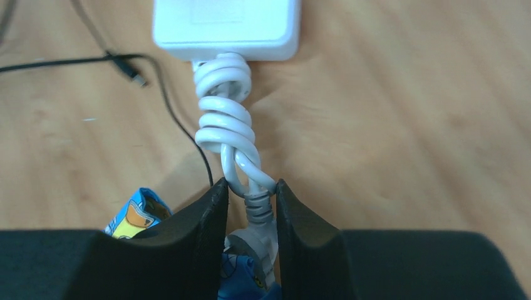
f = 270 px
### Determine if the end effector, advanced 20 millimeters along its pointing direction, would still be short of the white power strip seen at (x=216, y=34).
Yep

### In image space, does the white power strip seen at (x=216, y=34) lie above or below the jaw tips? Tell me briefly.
In the picture, the white power strip seen at (x=216, y=34) is above the jaw tips.

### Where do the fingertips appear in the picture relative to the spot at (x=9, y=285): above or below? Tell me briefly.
The fingertips appear above the spot at (x=9, y=285) in the picture.

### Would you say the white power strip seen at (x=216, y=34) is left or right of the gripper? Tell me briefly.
Should be left.

